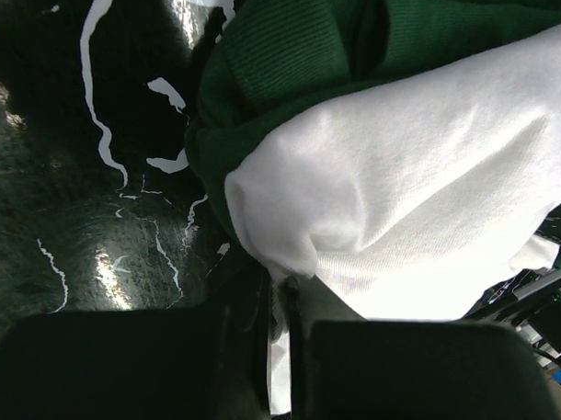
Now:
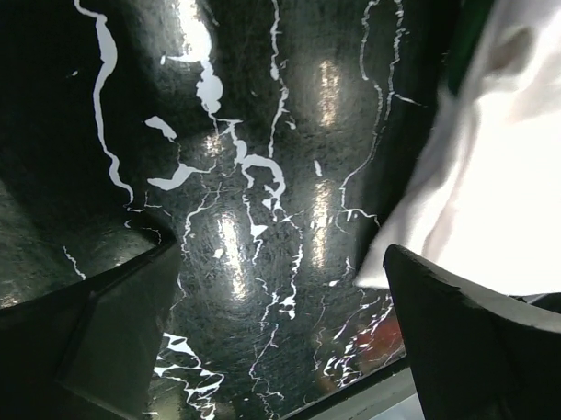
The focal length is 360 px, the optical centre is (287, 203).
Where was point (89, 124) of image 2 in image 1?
[74, 84]
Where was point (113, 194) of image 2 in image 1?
[104, 175]
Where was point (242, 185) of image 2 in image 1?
hidden
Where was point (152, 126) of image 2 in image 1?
[156, 90]
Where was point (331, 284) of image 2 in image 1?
hidden
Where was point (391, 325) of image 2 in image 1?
hidden
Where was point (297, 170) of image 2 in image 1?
hidden
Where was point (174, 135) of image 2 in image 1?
[182, 104]
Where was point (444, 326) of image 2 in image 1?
on the gripper
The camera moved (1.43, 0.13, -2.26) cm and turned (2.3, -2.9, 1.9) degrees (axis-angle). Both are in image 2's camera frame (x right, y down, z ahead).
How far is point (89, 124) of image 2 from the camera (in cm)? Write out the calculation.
In image 1: (74, 84)
Lens distortion: small
Without the rotation = (74, 84) rotated by (-2.3, 2.9, -1.9) degrees = (97, 109)
Parallax in y = 109 - 124 = -15 px
Pixels from centre = 109 - 203 = -94 px
Depth = (focal length * move down - pixels from centre * move ahead) / parallax = (360 * 0.13 - (-94) * (-2.26)) / (-15) = (46.8 - 212.44) / (-15) = -165.64 / (-15) = 11.0 cm
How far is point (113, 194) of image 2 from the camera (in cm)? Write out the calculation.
In image 1: (104, 175)
Lens distortion: small
Without the rotation = (104, 175) rotated by (-2.3, 2.9, -1.9) degrees = (126, 196)
Parallax in x = 126 - 113 = 13 px
Pixels from centre = 126 - 287 = -161 px
Depth = (focal length * move right - pixels from centre * move ahead) / parallax = (360 * 1.43 - (-161) * (-2.26)) / 13 = (514.8 - 363.86) / 13 = 150.94 / 13 = 11.6 cm
